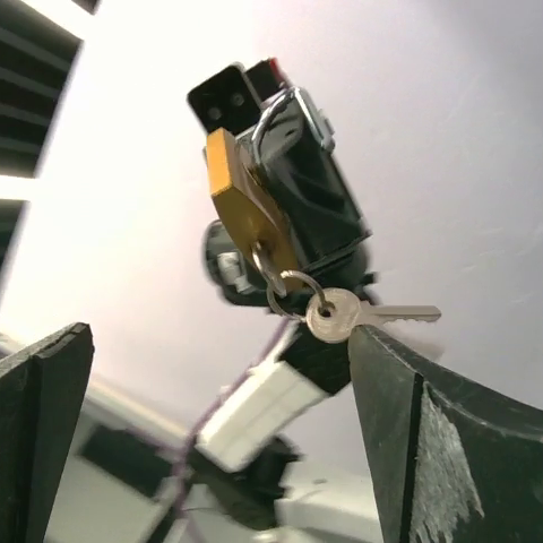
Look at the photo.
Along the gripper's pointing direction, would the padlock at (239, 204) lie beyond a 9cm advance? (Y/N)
N.
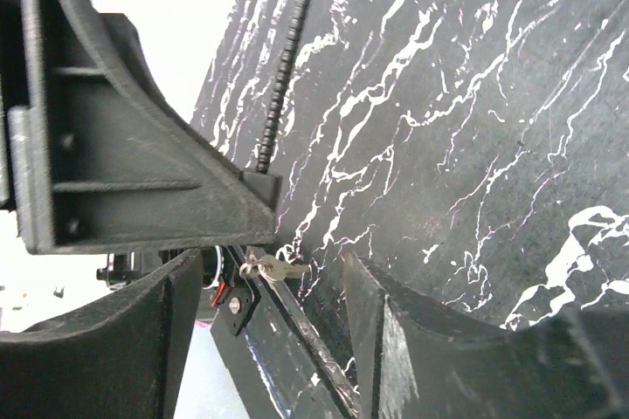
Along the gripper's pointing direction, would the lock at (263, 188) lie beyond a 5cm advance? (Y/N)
N.
